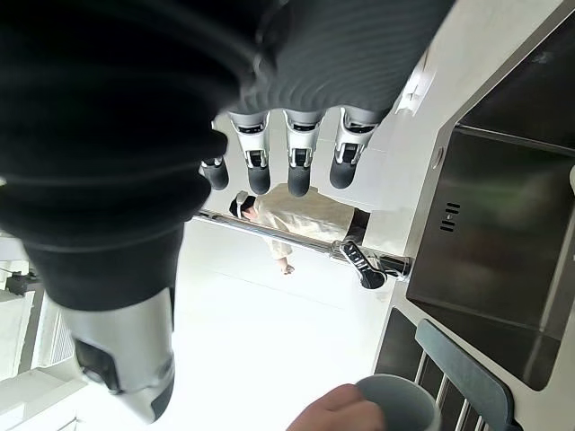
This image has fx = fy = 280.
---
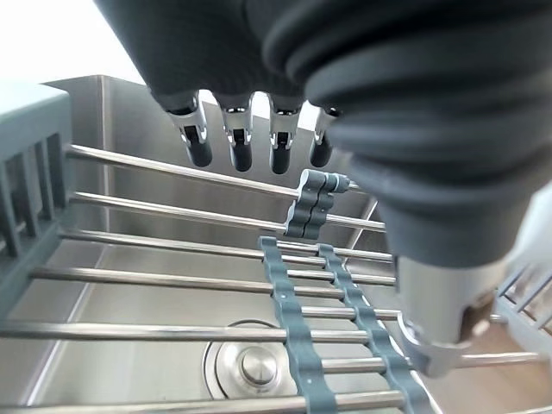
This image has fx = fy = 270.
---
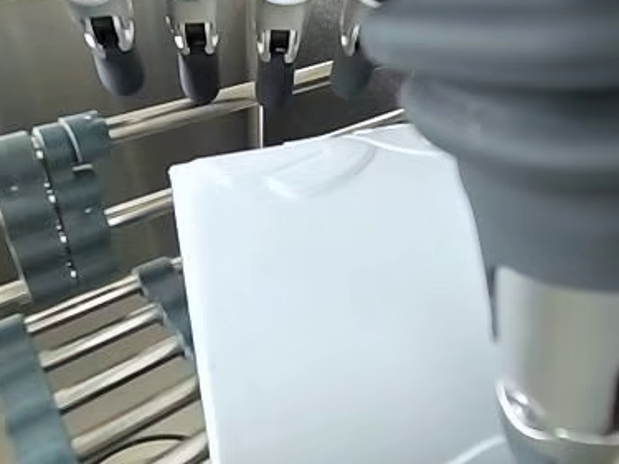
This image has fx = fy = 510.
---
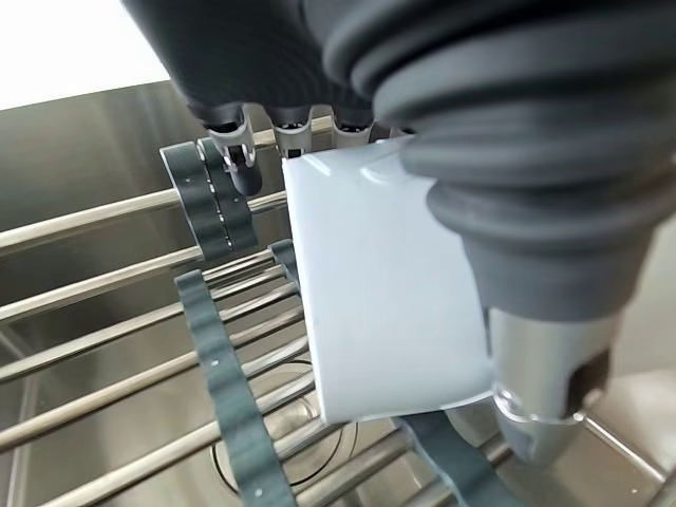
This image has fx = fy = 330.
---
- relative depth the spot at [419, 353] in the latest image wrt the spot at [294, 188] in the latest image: -2.2 cm
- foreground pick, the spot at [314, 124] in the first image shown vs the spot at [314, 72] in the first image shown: The spot at [314, 72] in the first image shown
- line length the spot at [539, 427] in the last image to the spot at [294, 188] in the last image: 9.4 cm
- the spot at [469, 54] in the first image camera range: 46.0 cm
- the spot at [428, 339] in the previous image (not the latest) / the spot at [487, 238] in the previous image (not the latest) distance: 3.2 cm
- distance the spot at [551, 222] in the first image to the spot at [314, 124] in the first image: 43.8 cm
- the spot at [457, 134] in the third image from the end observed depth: 4.5 cm
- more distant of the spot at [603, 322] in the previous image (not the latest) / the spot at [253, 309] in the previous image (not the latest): The spot at [253, 309] in the previous image (not the latest)
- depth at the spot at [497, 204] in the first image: 39.8 cm
